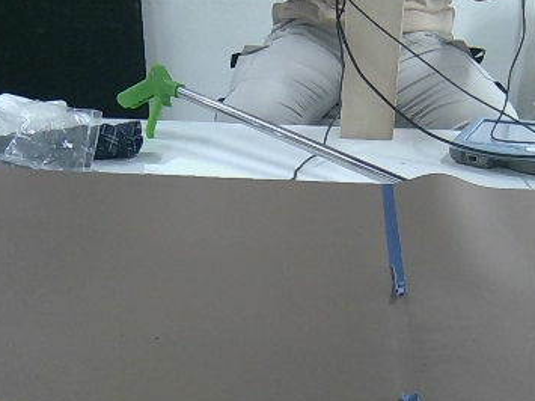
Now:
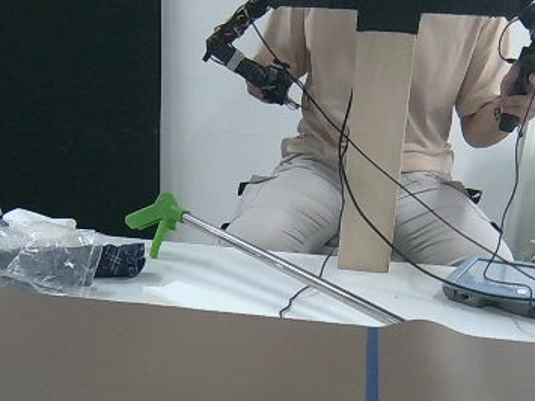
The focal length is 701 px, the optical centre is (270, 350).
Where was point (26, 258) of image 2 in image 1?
[23, 141]
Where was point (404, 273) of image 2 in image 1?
[409, 139]
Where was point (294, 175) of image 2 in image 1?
[288, 43]
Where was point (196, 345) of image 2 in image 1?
[213, 210]
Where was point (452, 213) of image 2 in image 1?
[456, 73]
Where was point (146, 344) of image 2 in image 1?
[163, 211]
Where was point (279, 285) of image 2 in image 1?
[283, 157]
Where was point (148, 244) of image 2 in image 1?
[143, 124]
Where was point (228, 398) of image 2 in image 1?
[252, 256]
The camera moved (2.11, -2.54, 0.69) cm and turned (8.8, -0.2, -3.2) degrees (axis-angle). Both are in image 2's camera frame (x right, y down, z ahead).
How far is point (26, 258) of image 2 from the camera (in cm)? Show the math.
Match in image 1: (23, 141)
Lens distortion: small
Corrected for the turn = (23, 141) rotated by (-8.8, 0.2, 3.2) degrees = (43, 241)
Disparity in x = 43 - 26 = 17 px
Pixels from centre = 43 - 270 = -227 px
Depth = (focal length * move right - pixels from centre * move ahead) / disparity = (701 * 2.11 - (-227) * 0.69) / 17 = (1479.11 - (-156.63)) / 17 = 1635.74 / 17 = 96.2 cm
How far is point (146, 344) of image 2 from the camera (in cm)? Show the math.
Match in image 1: (163, 211)
Lens distortion: small
Corrected for the turn = (163, 211) rotated by (-8.8, 0.2, 3.2) degrees = (172, 315)
Disparity in y = 315 - 344 = -29 px
Pixels from centre = 315 - 350 = -35 px
Depth = (focal length * move down - pixels from centre * move ahead) / disparity = (701 * (-2.54) - (-35) * 0.69) / (-29) = (-1780.54 - (-24.15)) / (-29) = -1756.39 / (-29) = 60.6 cm
